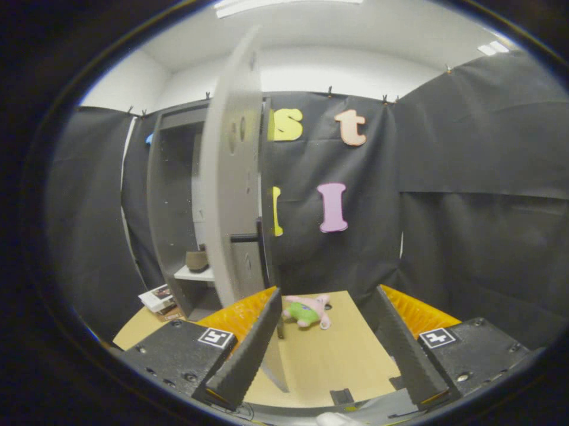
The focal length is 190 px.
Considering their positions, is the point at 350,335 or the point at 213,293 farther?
the point at 213,293

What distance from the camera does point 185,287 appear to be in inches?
26.03

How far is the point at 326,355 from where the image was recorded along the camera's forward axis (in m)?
0.468

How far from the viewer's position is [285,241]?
1.041 meters

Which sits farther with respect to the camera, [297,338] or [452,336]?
[297,338]

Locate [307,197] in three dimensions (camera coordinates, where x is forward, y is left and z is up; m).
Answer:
(1.027, -0.119, 0.096)

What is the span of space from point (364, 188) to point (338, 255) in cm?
47.2

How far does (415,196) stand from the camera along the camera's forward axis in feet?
3.034

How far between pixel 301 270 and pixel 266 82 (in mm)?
1405

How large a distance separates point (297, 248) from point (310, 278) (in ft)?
0.743

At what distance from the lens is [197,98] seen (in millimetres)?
1062

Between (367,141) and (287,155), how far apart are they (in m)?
0.466

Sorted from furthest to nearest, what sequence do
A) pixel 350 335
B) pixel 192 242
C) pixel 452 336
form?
pixel 192 242 > pixel 350 335 > pixel 452 336

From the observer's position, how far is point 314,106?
0.972m

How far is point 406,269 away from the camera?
0.996 metres

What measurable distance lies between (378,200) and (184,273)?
1054 mm

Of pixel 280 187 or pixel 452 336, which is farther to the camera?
pixel 280 187

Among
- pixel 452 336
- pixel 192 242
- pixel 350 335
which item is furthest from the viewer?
pixel 192 242

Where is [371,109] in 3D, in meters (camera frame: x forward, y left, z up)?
(0.955, -0.495, 0.751)

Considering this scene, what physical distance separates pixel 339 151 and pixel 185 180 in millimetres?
795

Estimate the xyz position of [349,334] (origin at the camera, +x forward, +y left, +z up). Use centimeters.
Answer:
(56.6, -21.7, -53.0)

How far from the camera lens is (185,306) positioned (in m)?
0.611

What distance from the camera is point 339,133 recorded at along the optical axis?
98.3 centimetres
